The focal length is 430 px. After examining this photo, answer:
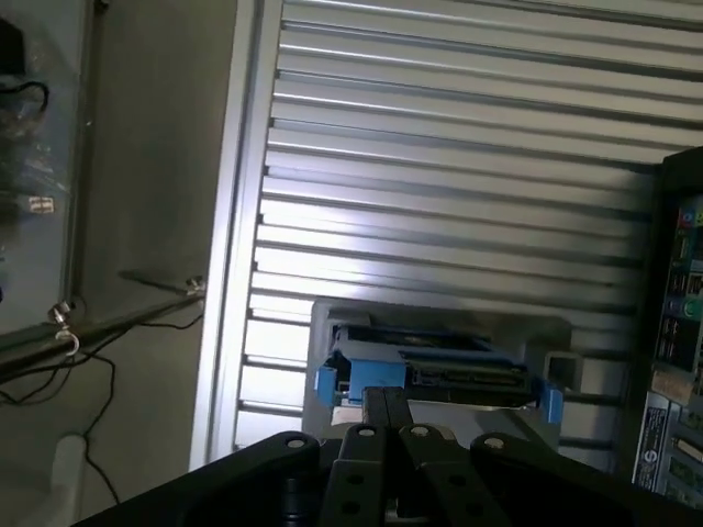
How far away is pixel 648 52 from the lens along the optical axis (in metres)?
0.35

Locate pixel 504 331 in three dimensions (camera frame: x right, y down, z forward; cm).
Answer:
(12.9, 5.3, 36.2)

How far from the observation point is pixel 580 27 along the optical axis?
349 millimetres

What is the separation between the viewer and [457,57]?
35.2 centimetres

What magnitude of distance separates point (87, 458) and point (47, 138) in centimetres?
87.5

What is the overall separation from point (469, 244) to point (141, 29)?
4.004ft

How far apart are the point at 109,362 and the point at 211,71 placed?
2.800 feet

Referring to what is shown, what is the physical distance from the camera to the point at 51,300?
41.47 inches

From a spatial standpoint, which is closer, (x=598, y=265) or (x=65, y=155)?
(x=598, y=265)

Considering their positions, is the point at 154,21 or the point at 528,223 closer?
the point at 528,223

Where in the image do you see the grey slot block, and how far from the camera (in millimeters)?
(439,322), 362 millimeters

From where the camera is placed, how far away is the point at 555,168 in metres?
0.35

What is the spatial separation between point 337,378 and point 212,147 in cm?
109.4

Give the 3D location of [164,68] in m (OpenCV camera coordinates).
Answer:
(-0.506, -0.542, 1.162)

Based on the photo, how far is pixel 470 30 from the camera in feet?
1.15

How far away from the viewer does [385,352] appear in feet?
0.75

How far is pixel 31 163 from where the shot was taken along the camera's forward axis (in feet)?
3.35

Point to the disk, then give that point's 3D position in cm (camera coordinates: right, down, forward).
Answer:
[439,368], at (4.4, 5.0, 21.5)

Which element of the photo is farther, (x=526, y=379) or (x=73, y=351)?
(x=73, y=351)
